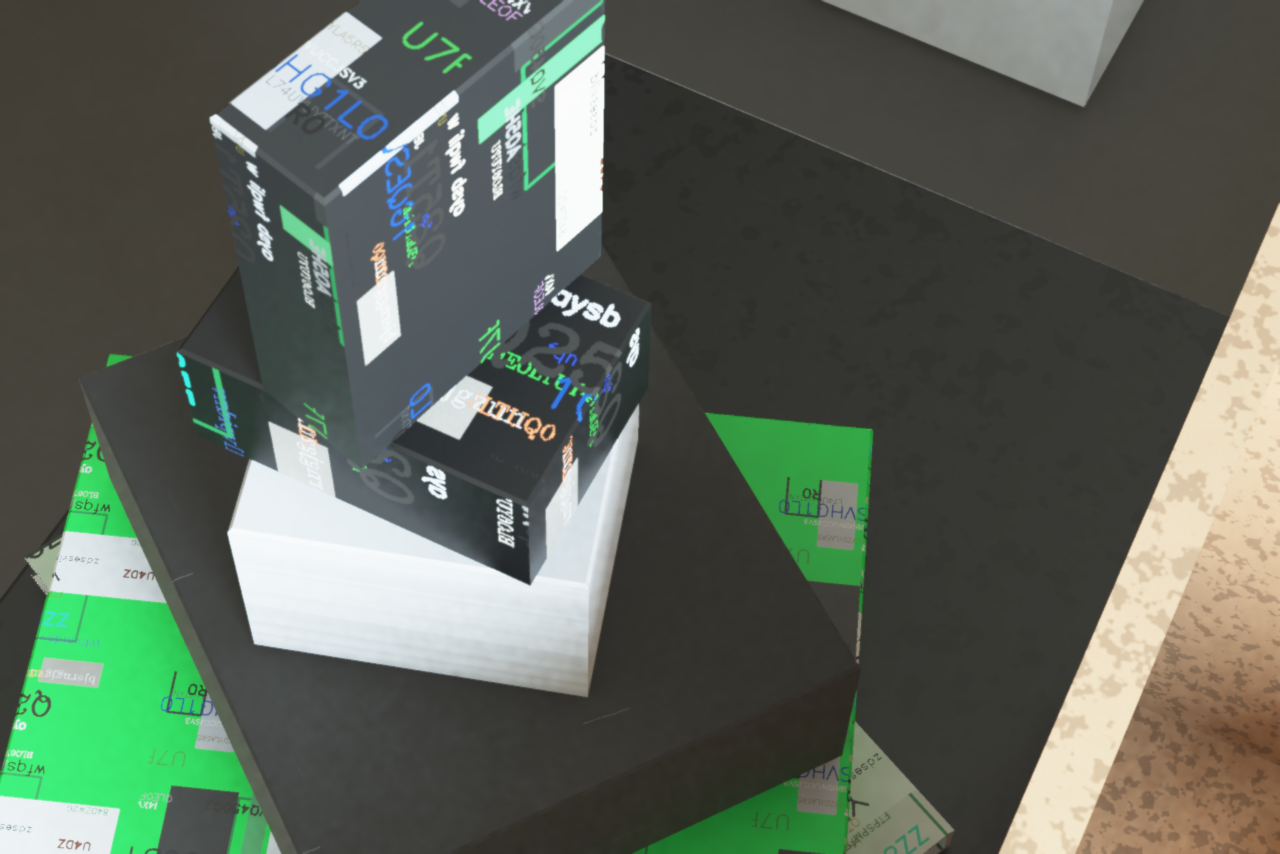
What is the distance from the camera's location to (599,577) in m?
0.545

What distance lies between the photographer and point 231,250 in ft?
6.104

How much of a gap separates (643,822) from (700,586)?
0.057m

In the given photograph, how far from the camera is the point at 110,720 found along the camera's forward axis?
613 millimetres

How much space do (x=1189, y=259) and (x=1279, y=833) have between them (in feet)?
4.189

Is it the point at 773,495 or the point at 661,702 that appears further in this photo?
the point at 773,495

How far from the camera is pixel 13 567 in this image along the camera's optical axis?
5.625ft

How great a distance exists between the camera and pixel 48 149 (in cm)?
190.7

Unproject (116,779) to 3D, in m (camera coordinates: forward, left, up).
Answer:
(0.605, 0.127, -0.086)

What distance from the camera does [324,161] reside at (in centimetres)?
42.4

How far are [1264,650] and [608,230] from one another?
23.9cm

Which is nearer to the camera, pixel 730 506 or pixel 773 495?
pixel 730 506

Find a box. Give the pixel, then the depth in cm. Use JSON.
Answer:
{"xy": [411, 200], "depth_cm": 44.2}

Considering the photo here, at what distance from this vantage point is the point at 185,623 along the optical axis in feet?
1.944

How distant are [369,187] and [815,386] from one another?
1.009 ft

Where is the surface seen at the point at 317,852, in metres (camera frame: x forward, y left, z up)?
(0.543, 0.070, -0.093)

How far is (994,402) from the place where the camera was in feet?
2.352
